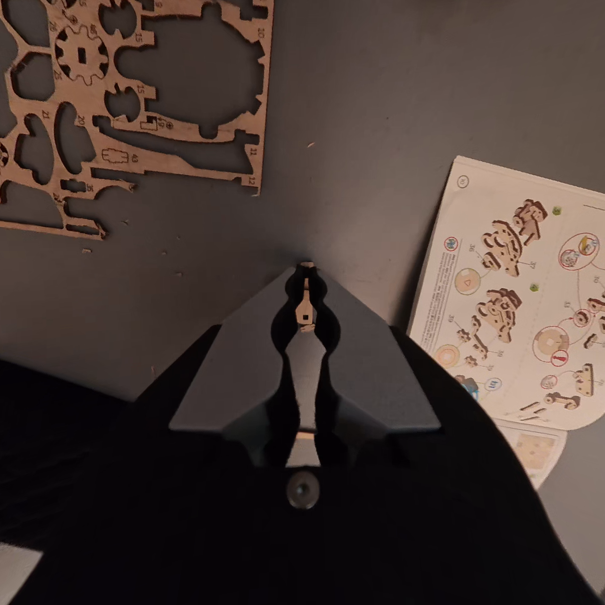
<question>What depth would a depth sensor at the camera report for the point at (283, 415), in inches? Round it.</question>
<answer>7</answer>
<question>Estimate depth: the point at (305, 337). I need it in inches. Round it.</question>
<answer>7</answer>
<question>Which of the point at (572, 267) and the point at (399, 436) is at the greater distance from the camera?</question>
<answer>point at (572, 267)</answer>
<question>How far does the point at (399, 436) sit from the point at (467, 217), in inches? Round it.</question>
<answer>5</answer>
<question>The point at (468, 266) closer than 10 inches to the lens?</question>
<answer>Yes</answer>
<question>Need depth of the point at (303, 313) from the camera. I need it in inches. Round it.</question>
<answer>7</answer>
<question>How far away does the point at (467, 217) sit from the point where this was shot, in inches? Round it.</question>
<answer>6</answer>
